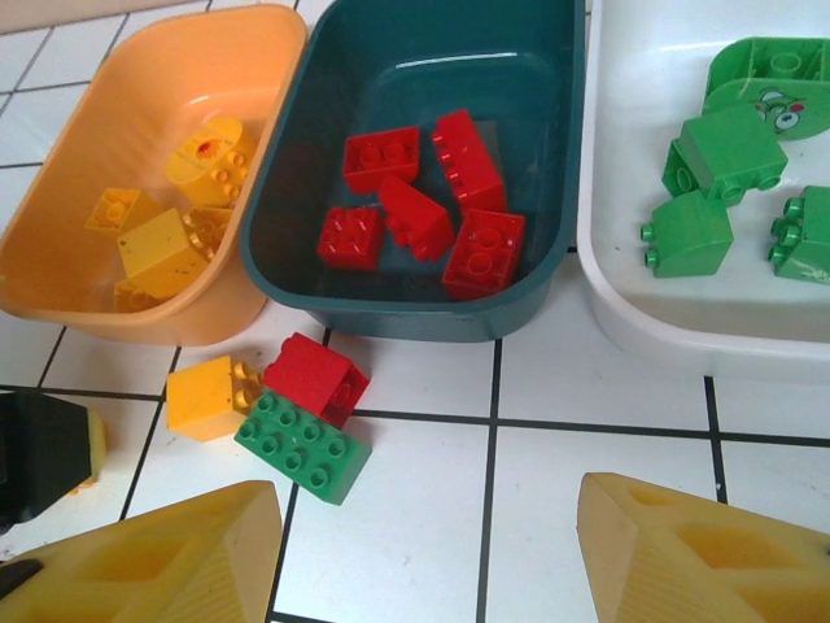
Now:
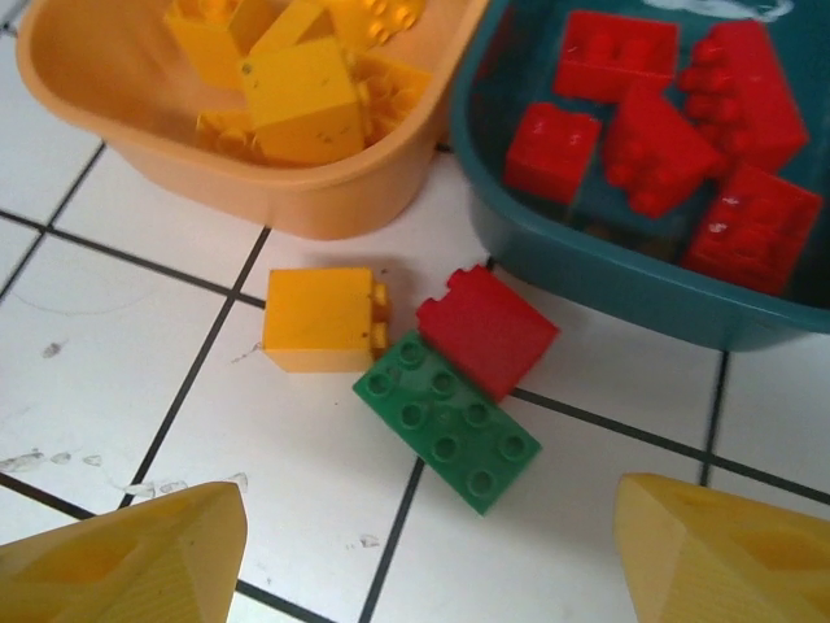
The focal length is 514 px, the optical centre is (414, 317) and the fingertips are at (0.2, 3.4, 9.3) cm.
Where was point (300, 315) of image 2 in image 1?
[187, 398]
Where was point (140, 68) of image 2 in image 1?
[84, 268]
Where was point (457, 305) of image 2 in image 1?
[285, 363]
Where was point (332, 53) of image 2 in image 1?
[173, 218]
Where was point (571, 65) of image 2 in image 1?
[349, 176]
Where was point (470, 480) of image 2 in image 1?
[310, 479]
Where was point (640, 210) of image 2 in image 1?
[420, 258]
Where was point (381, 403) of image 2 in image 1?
[250, 443]
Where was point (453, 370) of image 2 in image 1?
[291, 408]
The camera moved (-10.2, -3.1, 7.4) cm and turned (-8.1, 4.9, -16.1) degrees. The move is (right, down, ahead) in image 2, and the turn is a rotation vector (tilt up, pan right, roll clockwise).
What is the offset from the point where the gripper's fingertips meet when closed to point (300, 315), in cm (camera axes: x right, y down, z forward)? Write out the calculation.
Match in image 1: (187, 398)
Lens distortion: small
Corrected for the turn = (187, 398) rotated by (8.1, -4.9, 16.1) degrees = (130, 253)
Parallax in x = 130 - 300 = -170 px
Pixels from centre = 130 - 414 = -284 px
Depth = (focal length * move right - pixels from centre * move ahead) / parallax = (514 * (-10.2) - (-284) * 7.4) / (-170) = (-5242.8 - (-2101.6)) / (-170) = -3141.2 / (-170) = 18.5 cm
Right of the camera = (x - centre x) * depth / focal length = (300 - 414) * 18.5 / 514 = -4.1 cm
Down from the camera = (y - centre y) * depth / focal length = (315 - 317) * 18.5 / 514 = -0.1 cm
Offset = (right, down, depth) - fingertips = (-4.1, -0.1, 18.5) - (0.2, 3.4, 9.3) = (-4.3, -3.5, 9.2) cm
Is that point where the fingertips would close? no
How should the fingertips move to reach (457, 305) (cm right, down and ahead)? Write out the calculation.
Match in image 1: (285, 363)
Lens distortion: small
Corrected for the turn = (285, 363) rotated by (8.1, -4.9, 16.1) degrees = (240, 246)
Parallax in x = 240 - 457 = -217 px
Pixels from centre = 240 - 414 = -174 px
Depth = (focal length * move right - pixels from centre * move ahead) / parallax = (514 * (-10.2) - (-174) * 7.4) / (-217) = (-5242.8 - (-1287.6)) / (-217) = -3955.2 / (-217) = 18.2 cm
Right of the camera = (x - centre x) * depth / focal length = (457 - 414) * 18.2 / 514 = 1.5 cm
Down from the camera = (y - centre y) * depth / focal length = (305 - 317) * 18.2 / 514 = -0.4 cm
Offset = (right, down, depth) - fingertips = (1.5, -0.4, 18.2) - (0.2, 3.4, 9.3) = (1.3, -3.8, 8.9) cm
Is that point where the fingertips would close? no
